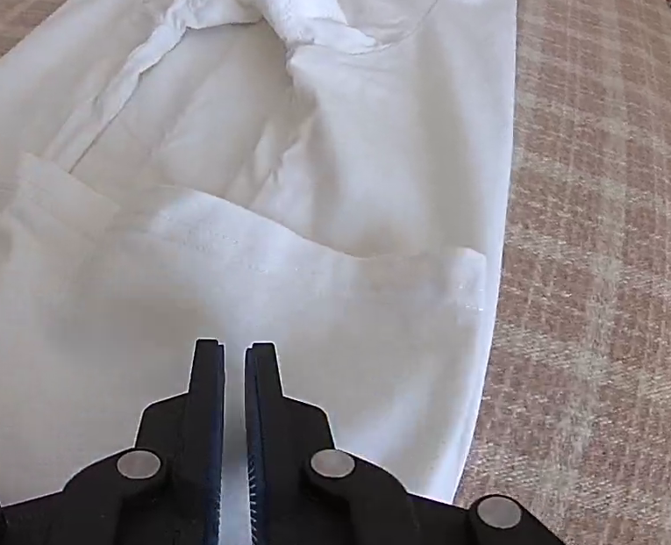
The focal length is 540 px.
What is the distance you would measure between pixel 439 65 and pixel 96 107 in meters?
0.145

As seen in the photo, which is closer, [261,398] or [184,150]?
[261,398]

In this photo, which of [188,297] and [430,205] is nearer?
[188,297]

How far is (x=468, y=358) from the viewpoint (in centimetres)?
14.3

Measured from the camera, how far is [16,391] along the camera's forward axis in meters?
0.133

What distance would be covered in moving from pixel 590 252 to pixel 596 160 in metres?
0.049

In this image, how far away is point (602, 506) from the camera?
0.439 feet

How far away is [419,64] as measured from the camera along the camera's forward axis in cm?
21.8

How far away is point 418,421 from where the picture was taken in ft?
0.443

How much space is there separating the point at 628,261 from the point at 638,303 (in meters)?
0.017

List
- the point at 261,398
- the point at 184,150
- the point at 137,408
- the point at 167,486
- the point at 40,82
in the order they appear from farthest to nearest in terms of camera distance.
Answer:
the point at 40,82, the point at 184,150, the point at 137,408, the point at 261,398, the point at 167,486

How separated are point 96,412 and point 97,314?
29 mm

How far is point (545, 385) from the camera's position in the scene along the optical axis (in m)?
0.154

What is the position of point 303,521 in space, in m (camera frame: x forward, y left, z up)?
(0.076, 0.003, -0.038)

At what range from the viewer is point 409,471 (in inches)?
5.06

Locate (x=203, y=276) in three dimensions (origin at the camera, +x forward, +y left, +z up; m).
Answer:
(0.145, 0.036, -0.001)

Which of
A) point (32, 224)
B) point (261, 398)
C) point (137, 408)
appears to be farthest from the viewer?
point (32, 224)

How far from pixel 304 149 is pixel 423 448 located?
4.12 inches

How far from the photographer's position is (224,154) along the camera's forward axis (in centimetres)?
18.7

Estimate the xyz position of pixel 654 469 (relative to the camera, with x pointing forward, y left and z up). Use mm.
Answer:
(139, -102, -62)

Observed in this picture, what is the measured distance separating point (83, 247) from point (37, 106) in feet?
0.297

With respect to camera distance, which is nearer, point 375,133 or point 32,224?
point 32,224

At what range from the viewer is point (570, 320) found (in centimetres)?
16.6
